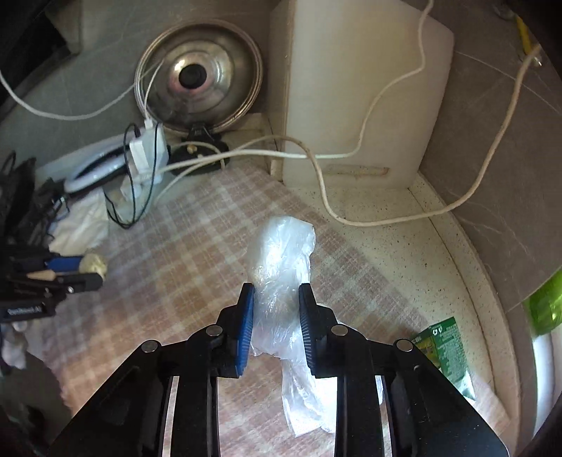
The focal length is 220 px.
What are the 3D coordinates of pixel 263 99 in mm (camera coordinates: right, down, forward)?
(-33, -319, 443)

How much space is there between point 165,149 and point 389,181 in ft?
1.423

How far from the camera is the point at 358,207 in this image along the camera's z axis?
0.351m

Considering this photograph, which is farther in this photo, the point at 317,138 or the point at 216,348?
the point at 317,138

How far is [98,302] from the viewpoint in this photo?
0.204 meters

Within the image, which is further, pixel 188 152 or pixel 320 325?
pixel 188 152

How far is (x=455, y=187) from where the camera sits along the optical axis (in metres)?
0.280

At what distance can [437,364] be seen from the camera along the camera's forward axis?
13.1 centimetres

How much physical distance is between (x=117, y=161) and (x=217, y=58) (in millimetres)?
295

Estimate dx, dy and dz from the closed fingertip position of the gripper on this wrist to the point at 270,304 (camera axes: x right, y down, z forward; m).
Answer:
(-0.005, 0.002, -0.016)

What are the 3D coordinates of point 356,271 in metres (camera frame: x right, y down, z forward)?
(0.100, 0.047, 0.258)

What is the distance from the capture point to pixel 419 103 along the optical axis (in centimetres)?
25.2

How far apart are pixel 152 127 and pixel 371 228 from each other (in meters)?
0.405

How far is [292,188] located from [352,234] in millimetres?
129

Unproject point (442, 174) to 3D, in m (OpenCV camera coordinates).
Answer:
(0.306, -0.109, 0.304)

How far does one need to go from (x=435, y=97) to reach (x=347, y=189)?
0.250m

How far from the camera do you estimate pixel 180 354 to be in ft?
0.218

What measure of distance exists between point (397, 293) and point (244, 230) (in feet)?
0.718

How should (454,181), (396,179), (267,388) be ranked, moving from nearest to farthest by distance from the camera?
(267,388) → (454,181) → (396,179)

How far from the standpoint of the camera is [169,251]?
264 millimetres

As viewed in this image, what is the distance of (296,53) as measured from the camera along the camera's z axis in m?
0.203

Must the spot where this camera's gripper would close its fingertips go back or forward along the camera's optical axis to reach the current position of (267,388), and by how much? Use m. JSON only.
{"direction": "forward", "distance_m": 0.042}

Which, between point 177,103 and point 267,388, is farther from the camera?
point 177,103

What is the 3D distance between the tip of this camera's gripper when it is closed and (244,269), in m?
0.133

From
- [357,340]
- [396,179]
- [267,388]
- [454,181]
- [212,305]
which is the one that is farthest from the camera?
[396,179]

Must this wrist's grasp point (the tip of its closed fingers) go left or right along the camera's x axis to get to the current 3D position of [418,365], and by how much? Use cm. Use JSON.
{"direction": "right", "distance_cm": 4.7}

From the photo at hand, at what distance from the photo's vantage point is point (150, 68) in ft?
1.039
